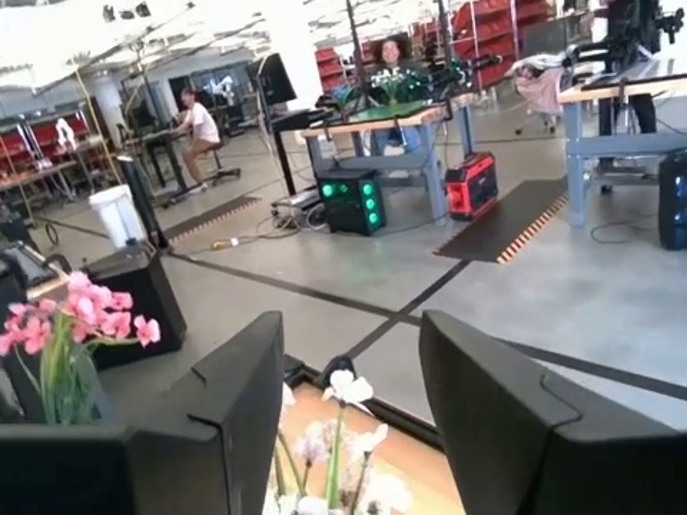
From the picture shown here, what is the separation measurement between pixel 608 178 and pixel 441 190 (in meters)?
1.027

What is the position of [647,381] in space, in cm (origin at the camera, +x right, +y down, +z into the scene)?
(108.7, 44.5, 175.6)

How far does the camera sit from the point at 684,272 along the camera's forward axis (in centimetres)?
229.7

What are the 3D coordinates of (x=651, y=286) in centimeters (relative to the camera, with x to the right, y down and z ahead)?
(141.5, 13.5, 225.1)

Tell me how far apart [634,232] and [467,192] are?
1.021 m

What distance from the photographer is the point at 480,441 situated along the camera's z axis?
8.0cm

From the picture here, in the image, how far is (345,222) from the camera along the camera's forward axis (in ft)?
12.101

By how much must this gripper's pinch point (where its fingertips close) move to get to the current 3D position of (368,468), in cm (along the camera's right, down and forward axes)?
(1.3, 10.9, 17.2)

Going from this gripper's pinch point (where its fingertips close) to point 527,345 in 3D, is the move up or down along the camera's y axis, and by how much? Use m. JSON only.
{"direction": "down", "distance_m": 0.361}

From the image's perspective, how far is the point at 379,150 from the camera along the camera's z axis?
141.52 inches

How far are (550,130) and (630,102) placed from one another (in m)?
2.370

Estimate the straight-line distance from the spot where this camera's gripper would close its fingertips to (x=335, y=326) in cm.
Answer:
242.1

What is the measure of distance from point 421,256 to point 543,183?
1.343 metres

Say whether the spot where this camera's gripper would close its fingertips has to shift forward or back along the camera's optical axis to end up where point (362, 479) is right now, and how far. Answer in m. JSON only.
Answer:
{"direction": "forward", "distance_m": 0.164}

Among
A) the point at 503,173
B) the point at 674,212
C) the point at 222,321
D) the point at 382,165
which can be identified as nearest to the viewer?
the point at 674,212

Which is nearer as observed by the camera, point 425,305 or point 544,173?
point 425,305

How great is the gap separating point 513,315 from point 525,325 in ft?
0.326

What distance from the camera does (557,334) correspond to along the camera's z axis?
82.55 inches

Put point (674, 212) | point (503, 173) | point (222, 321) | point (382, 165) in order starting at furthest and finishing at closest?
1. point (503, 173)
2. point (382, 165)
3. point (222, 321)
4. point (674, 212)

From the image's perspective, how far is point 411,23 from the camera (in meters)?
4.861

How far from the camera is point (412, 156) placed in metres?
3.377

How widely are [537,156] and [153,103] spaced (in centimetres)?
398.2

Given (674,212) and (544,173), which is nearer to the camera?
(674,212)

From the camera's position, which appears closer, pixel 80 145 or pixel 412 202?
pixel 412 202

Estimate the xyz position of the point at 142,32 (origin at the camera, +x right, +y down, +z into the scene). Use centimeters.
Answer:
(-213.3, -239.2, 473.0)

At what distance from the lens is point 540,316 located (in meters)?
2.226

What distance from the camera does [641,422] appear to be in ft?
0.198
